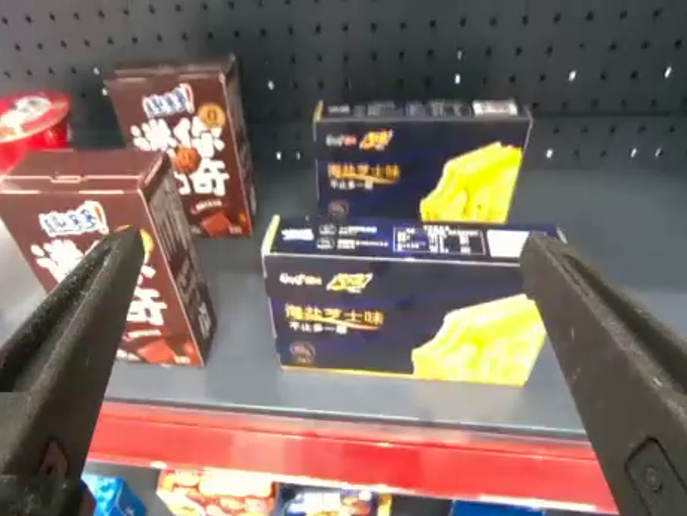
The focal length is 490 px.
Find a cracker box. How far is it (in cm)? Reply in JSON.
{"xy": [176, 100], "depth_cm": 34.8}
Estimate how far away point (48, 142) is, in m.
0.415
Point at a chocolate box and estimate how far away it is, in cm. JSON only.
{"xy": [401, 303], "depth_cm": 26.6}
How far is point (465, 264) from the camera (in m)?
0.242
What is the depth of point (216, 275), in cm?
40.4
